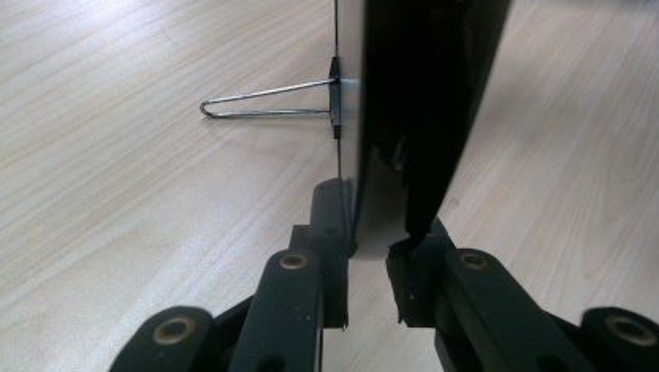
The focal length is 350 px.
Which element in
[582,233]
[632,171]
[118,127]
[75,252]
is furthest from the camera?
[632,171]

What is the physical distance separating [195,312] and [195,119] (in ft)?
0.476

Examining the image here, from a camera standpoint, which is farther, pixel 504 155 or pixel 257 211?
pixel 504 155

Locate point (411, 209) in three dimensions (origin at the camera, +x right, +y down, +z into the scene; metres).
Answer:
(0.015, 0.004, 0.064)

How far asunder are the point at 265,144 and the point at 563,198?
0.181m

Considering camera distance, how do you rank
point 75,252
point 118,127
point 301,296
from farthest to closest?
point 118,127 → point 75,252 → point 301,296

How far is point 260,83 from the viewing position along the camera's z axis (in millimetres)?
204

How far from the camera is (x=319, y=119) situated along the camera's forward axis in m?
0.200

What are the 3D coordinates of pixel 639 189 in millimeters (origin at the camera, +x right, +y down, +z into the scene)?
(202, 2, 221)

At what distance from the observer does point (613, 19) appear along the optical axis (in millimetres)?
301

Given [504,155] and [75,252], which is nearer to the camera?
[75,252]

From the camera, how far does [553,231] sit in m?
0.196

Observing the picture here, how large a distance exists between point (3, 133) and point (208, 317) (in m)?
0.177

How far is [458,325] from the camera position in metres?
0.069

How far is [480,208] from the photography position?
195 mm

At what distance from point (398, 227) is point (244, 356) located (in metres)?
0.036

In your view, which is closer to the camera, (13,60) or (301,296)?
(301,296)

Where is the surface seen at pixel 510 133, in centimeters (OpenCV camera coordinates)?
(11.8, -3.4, 22.2)

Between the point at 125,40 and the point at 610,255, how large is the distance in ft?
1.010

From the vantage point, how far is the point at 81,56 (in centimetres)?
19.0

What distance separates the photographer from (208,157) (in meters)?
0.178

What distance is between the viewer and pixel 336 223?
0.284 ft

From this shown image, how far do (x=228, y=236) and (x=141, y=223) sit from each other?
4.0 cm
